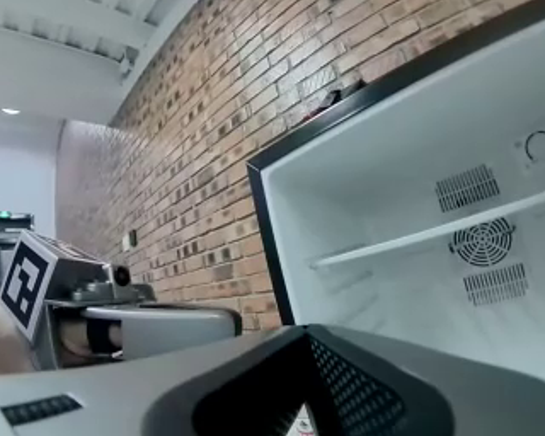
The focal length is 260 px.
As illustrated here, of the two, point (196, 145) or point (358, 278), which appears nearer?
point (358, 278)

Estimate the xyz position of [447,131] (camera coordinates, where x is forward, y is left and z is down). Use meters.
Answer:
(0.238, -0.195, -0.095)

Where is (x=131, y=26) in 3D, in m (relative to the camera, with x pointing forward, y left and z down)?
(1.434, 1.030, -1.305)

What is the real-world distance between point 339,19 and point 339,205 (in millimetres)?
553

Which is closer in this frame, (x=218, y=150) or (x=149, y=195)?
(x=218, y=150)

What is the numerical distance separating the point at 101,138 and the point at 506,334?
2757 mm

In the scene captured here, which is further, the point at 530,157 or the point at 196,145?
the point at 196,145

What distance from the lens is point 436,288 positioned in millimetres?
325

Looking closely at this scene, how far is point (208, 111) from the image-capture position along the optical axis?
3.074 feet

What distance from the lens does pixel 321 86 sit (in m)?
0.608

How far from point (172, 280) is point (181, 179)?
0.451 m

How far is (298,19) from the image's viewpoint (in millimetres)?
648

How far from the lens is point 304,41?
0.637 m

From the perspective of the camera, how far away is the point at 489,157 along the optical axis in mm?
265

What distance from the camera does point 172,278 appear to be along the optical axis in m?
1.134

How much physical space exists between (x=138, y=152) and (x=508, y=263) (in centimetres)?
164.8

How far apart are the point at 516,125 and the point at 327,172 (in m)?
0.260

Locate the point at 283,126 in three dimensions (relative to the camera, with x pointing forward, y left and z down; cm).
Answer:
(69.3, -2.8, -25.6)

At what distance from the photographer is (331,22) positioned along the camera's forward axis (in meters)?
0.575

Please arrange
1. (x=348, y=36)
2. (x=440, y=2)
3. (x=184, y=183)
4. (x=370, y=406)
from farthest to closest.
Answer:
(x=184, y=183), (x=348, y=36), (x=440, y=2), (x=370, y=406)

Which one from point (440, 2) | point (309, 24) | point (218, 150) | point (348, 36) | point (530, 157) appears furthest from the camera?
point (218, 150)

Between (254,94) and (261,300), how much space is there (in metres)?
0.646

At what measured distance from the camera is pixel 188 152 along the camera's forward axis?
1032 mm
